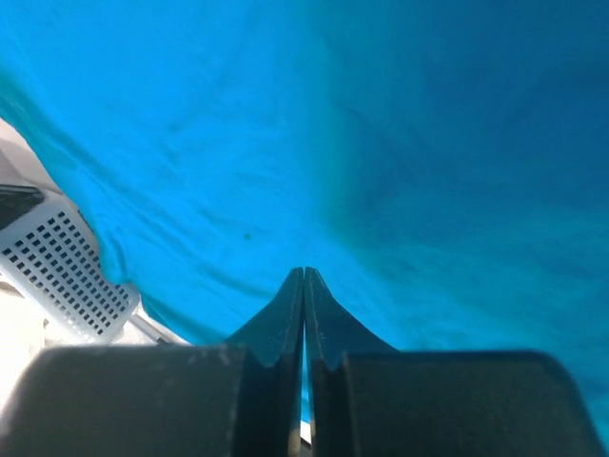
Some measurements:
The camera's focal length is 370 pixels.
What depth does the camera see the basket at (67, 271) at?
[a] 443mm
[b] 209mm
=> a
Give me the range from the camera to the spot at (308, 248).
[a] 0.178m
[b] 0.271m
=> a
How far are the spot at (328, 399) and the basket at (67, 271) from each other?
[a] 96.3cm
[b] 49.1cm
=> b
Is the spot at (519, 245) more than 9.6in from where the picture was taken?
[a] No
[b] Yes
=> a
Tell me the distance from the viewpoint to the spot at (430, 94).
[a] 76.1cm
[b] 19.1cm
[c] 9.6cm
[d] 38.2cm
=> c
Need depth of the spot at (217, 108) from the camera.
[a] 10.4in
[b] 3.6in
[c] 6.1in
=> c
